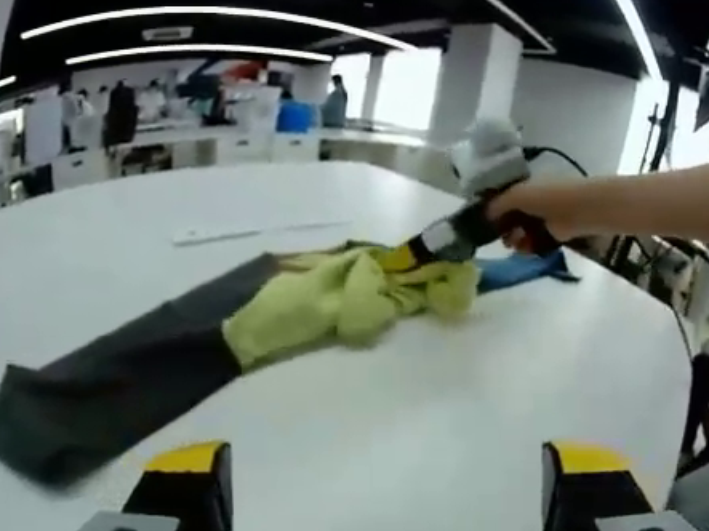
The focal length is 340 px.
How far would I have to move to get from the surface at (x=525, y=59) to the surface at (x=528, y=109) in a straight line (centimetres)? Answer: ~81.4 cm
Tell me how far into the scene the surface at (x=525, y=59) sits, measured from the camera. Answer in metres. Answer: ~3.767 m
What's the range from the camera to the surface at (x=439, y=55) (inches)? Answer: ~171.8 in
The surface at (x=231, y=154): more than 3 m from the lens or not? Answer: No
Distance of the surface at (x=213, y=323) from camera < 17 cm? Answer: No
